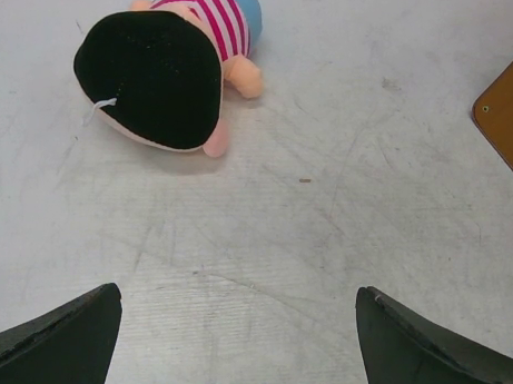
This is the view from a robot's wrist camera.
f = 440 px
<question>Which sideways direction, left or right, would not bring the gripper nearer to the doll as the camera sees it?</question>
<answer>right</answer>
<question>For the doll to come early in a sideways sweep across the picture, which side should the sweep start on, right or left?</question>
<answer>left</answer>
